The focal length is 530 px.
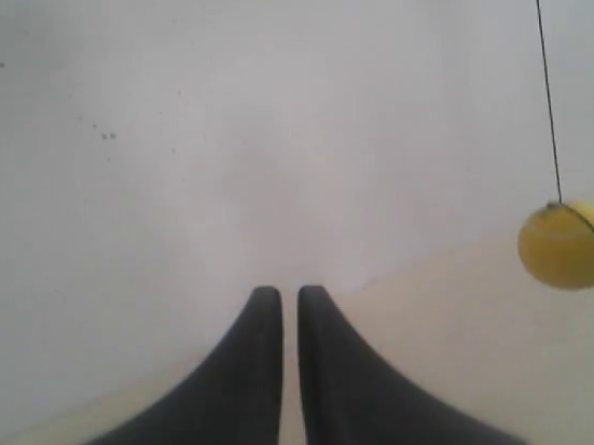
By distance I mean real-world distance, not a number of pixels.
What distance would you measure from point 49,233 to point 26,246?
0.084 ft

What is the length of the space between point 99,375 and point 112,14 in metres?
0.407

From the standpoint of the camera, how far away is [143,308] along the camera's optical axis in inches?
24.76

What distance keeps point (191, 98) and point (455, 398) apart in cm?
41.2

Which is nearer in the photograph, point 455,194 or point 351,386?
point 351,386

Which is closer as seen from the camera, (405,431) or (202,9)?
(405,431)

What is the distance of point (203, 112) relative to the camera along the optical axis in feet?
1.958

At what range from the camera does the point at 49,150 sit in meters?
0.547

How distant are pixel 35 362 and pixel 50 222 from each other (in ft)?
0.530

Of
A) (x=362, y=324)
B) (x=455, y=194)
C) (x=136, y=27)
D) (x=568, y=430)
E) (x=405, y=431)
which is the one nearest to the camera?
(x=405, y=431)

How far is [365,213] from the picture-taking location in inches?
28.38

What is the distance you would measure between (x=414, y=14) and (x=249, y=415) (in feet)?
2.257

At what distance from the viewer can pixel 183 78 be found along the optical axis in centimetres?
58.1

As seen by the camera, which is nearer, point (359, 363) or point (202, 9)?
point (359, 363)

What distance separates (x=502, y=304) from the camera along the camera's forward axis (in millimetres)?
646

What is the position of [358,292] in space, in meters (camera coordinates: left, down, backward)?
(-0.086, 0.098, -0.750)

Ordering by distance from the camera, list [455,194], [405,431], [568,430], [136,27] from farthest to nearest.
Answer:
[455,194]
[136,27]
[568,430]
[405,431]

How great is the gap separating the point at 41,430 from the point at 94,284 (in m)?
0.174

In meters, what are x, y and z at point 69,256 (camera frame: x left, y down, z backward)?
(0.248, 0.037, -0.581)

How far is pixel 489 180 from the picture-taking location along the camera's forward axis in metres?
0.788

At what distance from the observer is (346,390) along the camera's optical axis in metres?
0.074

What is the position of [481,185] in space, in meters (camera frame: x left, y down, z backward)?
(-0.270, -0.054, -0.785)

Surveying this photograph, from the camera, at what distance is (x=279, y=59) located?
61.8cm
